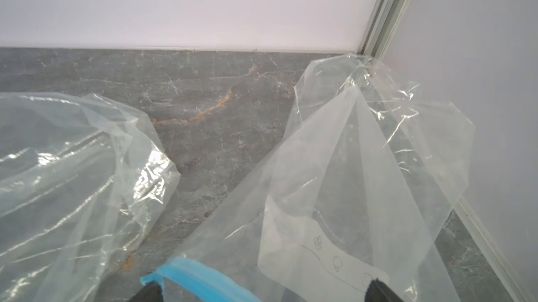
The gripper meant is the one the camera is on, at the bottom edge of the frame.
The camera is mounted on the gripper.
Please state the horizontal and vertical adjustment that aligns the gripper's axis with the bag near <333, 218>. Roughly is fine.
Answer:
Shift 6 centimeters to the right and 6 centimeters down.
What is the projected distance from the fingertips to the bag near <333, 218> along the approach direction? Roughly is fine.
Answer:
That'd be 12 centimeters.
